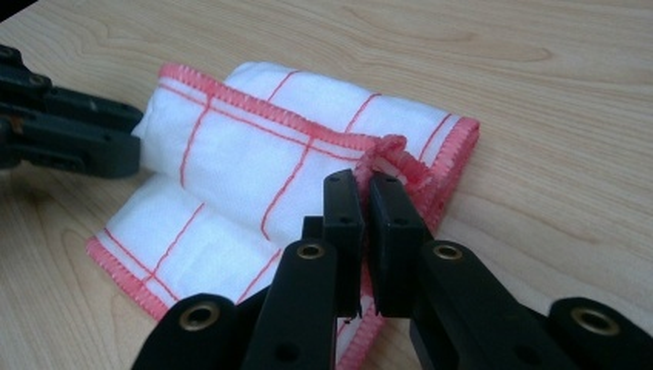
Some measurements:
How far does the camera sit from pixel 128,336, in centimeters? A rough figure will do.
14 cm.
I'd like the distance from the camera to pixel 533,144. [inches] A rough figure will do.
6 in.
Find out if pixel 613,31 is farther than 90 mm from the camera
Yes.
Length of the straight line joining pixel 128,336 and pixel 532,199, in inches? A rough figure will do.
7 in.
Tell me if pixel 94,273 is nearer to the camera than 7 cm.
No.
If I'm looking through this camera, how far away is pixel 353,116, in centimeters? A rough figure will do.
15 cm.
